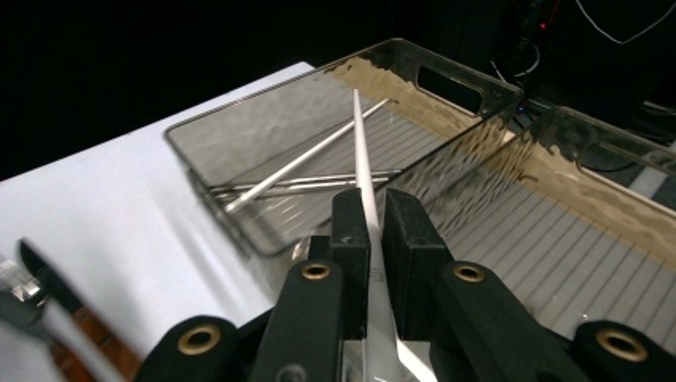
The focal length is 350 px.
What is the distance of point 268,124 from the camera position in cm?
33.0

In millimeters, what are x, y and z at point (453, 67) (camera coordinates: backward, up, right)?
(-332, 119, 111)

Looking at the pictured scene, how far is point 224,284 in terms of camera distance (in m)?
0.258

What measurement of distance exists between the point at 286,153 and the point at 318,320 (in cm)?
31.2

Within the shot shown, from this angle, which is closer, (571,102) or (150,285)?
(150,285)

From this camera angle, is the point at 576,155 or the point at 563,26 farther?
the point at 563,26

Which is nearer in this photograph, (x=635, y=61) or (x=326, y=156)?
(x=326, y=156)

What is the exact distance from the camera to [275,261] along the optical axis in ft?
0.611

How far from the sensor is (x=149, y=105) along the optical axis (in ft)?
1.917

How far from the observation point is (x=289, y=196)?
31.5 centimetres

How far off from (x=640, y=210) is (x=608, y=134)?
0.218ft

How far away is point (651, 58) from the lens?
105.6 centimetres

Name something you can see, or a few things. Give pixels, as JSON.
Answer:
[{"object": "chopstick", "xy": [361, 152]}]

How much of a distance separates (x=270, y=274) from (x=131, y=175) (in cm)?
23.1

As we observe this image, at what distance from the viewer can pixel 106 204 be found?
319mm

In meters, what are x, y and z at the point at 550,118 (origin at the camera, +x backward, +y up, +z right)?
(-0.280, 0.059, 0.173)

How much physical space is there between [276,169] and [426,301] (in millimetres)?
284

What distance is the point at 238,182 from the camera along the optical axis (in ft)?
1.087
